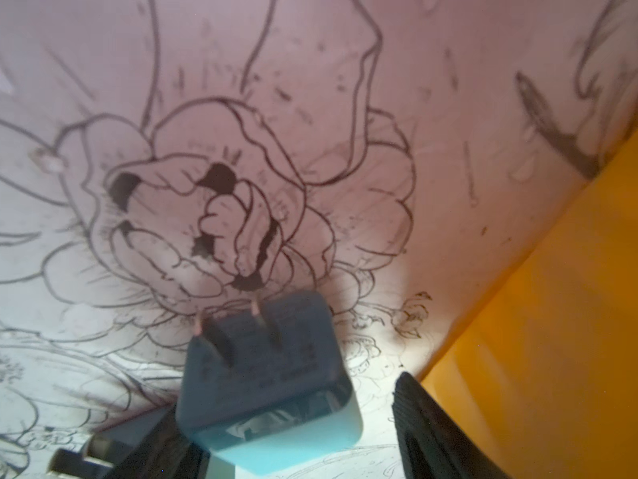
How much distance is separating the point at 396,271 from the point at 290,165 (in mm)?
45

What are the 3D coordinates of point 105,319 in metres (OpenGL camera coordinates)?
(-0.058, -0.020, -0.071)

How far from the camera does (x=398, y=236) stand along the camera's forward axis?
7.5 cm

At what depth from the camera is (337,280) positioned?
0.260ft

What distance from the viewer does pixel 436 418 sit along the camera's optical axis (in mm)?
71

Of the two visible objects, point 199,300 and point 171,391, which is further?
point 171,391

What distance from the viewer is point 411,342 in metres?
0.107

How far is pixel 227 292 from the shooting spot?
0.242 ft

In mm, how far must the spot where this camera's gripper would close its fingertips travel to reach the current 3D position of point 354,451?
100

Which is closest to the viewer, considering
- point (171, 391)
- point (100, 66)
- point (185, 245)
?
point (100, 66)

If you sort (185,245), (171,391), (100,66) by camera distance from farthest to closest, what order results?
(171,391) > (185,245) > (100,66)

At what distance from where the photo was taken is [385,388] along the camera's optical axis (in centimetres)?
12.5

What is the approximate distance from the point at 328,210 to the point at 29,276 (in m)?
0.071

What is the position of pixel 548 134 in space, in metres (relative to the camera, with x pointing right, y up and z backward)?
(0.055, 0.024, -0.066)

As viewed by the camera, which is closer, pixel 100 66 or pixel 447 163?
pixel 100 66

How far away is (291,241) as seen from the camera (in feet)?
0.224

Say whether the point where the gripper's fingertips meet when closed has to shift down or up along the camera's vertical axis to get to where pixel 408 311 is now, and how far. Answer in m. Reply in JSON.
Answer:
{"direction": "up", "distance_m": 0.026}

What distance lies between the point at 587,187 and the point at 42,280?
0.143 meters

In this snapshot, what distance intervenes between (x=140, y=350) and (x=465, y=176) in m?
0.102

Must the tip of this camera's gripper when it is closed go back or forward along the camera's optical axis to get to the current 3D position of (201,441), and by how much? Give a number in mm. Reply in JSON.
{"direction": "back", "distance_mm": 30}

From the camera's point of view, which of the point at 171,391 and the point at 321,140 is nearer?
the point at 321,140

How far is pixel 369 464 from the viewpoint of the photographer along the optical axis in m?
0.184

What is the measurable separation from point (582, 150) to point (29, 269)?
0.448 feet

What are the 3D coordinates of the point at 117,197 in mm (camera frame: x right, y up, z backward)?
(-42, 8, -54)

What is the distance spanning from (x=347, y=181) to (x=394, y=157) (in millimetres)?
12

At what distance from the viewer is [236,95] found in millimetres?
48

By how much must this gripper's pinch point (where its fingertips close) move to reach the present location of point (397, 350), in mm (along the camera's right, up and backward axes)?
(34, 8, -12)
